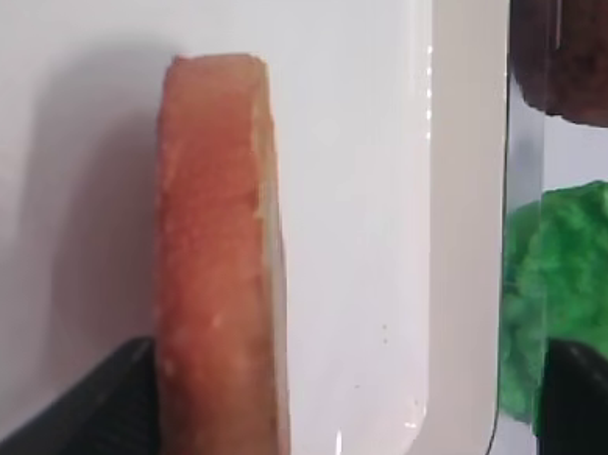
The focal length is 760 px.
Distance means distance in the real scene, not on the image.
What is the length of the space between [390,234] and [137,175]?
0.323ft

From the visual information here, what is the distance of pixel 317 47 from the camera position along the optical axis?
212 millimetres

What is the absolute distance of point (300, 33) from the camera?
207 millimetres

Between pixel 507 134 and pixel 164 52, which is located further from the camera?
pixel 507 134

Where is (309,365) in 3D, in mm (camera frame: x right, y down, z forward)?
(2, 41, 230)

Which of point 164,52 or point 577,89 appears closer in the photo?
point 164,52

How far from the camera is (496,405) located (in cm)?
26.5

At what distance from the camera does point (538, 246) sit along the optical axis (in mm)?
283

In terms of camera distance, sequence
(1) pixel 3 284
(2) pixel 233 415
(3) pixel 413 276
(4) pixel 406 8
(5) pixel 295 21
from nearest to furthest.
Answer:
(2) pixel 233 415, (1) pixel 3 284, (5) pixel 295 21, (4) pixel 406 8, (3) pixel 413 276

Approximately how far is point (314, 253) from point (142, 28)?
83 mm

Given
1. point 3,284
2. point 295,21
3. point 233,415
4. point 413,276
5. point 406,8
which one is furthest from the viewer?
point 413,276

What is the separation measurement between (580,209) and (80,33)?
0.189 metres

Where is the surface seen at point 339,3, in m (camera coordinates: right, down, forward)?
(0.010, -0.064, 0.216)

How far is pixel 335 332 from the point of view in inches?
9.29

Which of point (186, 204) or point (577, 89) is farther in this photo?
point (577, 89)

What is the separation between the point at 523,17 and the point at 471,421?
140mm

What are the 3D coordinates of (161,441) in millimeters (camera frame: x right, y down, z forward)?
(-20, 30, 113)

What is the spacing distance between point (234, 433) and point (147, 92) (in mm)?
95

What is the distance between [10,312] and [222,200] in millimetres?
72

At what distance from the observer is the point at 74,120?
0.164 meters

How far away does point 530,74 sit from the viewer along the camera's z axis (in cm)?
25.3

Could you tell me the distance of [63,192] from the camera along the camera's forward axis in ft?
0.541

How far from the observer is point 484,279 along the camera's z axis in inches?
10.14
